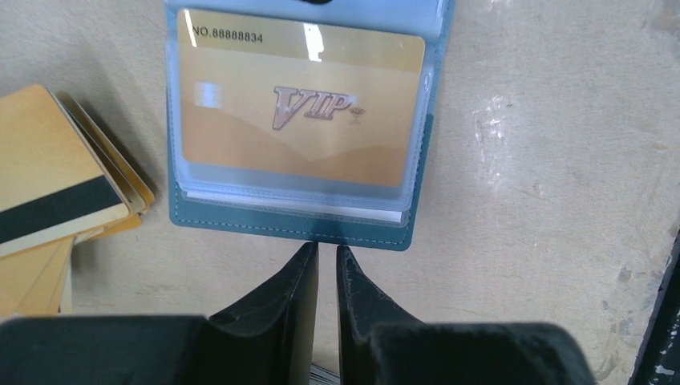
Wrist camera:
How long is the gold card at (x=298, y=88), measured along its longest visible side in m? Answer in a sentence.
Tip to tip, the gold card at (x=298, y=88) measures about 0.084 metres.

